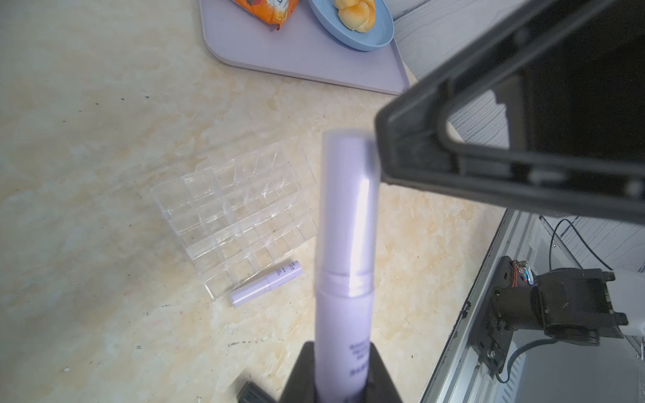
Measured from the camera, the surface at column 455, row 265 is 387 mm away.
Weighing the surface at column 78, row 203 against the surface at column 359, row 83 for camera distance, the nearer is the surface at column 78, row 203.
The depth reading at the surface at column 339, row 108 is 399 mm.
